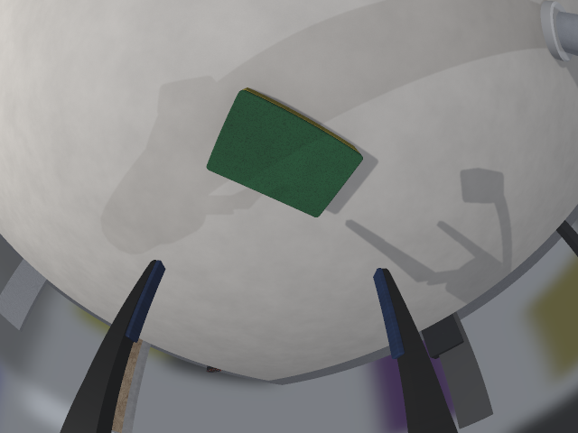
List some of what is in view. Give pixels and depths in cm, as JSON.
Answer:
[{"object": "sponge", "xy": [282, 153], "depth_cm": 17.0}]

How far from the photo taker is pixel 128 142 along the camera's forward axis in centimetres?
17.8

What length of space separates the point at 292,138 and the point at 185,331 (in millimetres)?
483

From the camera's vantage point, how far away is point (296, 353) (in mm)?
511

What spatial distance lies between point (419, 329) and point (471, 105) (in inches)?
22.08

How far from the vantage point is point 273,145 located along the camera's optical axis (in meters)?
0.166

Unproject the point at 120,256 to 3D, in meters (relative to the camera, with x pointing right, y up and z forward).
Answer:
(-0.262, -0.062, 0.278)

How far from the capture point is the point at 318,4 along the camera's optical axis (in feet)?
0.386

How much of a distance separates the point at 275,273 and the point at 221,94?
0.229 metres

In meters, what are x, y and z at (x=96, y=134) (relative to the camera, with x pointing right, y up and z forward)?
(-0.206, 0.087, 0.167)

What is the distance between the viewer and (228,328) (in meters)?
0.411

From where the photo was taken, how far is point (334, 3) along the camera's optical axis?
0.381 ft

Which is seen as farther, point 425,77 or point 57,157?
point 57,157

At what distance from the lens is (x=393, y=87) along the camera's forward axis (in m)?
0.159

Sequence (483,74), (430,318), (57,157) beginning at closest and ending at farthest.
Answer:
(483,74), (57,157), (430,318)

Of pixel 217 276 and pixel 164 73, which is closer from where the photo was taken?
pixel 164 73

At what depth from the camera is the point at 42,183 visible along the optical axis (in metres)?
0.189

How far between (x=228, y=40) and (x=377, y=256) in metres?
0.297
